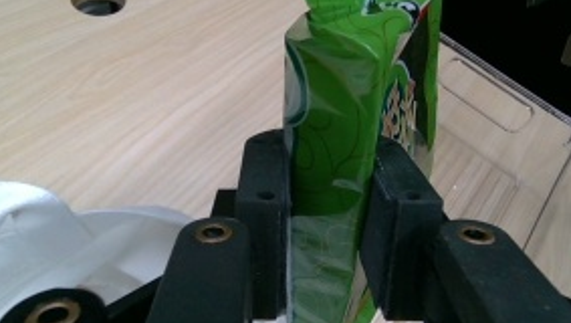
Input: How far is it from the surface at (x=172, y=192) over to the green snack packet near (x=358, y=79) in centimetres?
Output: 26.3
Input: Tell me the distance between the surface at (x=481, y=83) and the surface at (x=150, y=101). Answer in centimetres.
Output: 34.2
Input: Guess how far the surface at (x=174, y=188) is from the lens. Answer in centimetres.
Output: 32.5
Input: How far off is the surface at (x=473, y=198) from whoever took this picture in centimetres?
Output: 37.9
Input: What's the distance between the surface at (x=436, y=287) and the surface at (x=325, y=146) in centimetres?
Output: 3.4
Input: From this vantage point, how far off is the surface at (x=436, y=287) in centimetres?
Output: 7.8
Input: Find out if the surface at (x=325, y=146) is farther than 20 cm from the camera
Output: no
